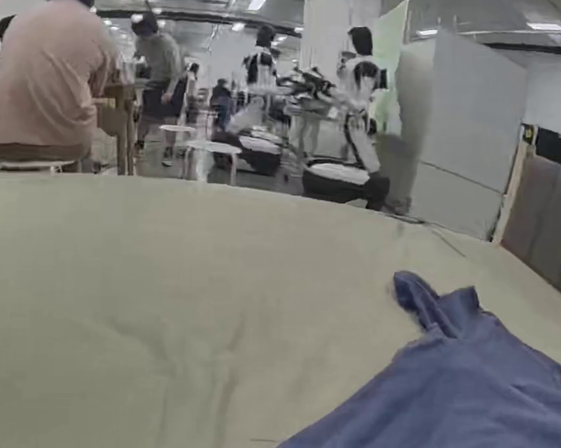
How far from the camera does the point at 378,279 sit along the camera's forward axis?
0.60m

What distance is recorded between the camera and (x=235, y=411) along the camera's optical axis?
0.26m

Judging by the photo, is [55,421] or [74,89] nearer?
[55,421]

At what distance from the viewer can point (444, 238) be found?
105.2cm

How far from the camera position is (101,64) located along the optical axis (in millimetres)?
1234

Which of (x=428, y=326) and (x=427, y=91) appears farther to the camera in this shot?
(x=427, y=91)

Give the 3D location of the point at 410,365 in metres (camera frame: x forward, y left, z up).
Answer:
(0.359, -0.141, -0.132)

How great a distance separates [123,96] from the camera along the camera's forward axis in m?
1.67

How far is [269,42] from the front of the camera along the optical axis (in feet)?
11.99

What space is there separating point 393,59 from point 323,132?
3.541 feet

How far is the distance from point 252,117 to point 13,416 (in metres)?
3.86

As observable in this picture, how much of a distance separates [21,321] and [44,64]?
1081 mm

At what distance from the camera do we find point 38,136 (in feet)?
3.44

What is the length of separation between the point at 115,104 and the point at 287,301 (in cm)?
161.7

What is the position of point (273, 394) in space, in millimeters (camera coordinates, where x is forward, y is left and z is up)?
(289, 0, -138)

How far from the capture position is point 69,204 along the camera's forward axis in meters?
0.64

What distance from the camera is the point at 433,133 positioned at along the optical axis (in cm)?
313.5

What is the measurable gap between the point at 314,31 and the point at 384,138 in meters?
2.57

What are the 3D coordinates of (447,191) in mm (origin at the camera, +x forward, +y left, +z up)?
(3293, -1523, 361)

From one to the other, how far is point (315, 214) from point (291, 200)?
4.31 inches

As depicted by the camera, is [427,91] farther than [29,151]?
Yes

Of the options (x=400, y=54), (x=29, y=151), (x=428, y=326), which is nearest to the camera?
(x=428, y=326)

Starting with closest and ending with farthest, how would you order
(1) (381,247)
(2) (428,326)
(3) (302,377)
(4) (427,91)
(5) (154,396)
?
(5) (154,396), (3) (302,377), (2) (428,326), (1) (381,247), (4) (427,91)
